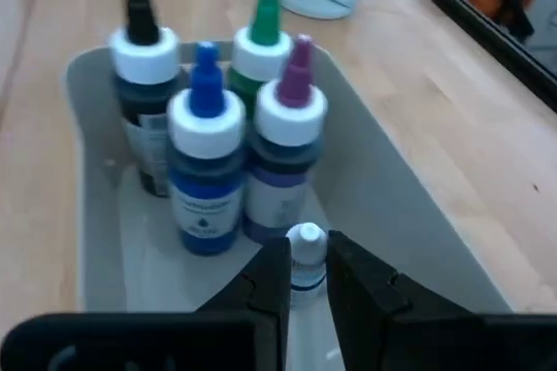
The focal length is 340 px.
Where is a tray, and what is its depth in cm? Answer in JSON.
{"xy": [141, 274], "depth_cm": 18.0}
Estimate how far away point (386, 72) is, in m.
0.34
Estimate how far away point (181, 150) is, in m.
0.13
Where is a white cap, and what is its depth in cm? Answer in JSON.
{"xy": [145, 63], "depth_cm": 14.2}
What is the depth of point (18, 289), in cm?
16.8
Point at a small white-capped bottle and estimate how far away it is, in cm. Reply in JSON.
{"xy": [308, 238], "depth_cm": 10.4}
